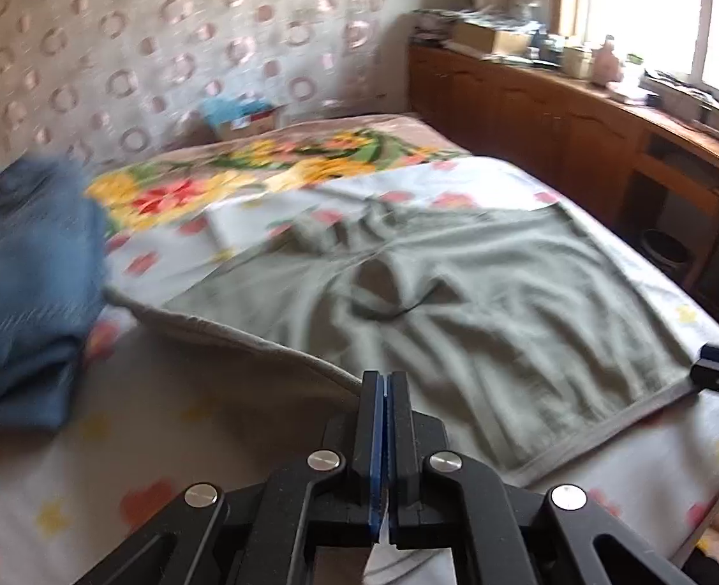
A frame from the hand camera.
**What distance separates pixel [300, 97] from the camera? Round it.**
approx. 186 cm

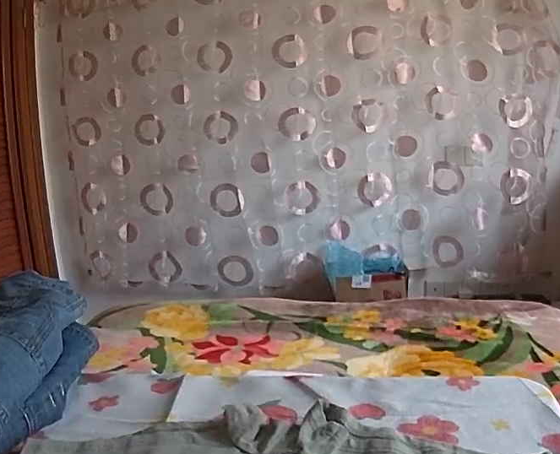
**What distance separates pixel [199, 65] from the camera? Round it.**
approx. 216 cm

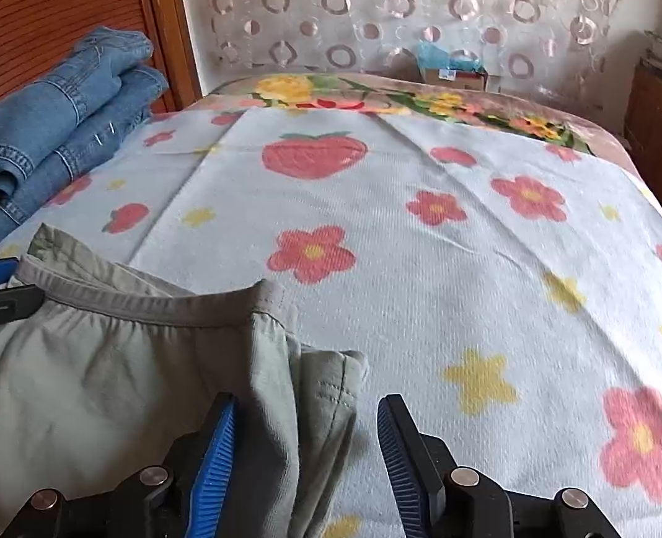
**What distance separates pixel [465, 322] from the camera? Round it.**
approx. 16 cm

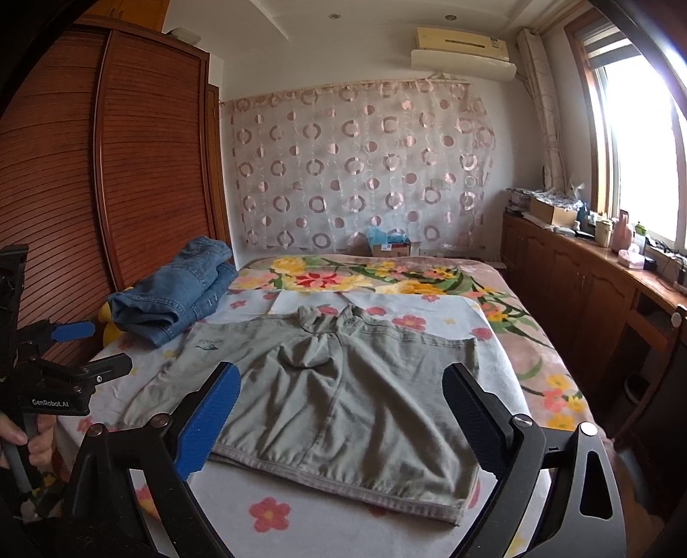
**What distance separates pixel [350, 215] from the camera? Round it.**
approx. 203 cm

